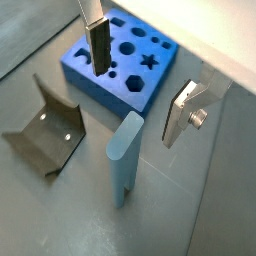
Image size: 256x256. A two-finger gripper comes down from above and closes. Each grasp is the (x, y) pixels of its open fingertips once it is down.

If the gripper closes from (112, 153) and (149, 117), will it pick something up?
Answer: No

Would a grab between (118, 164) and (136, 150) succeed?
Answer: No

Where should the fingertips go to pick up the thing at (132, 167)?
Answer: [[92, 166], [153, 139]]

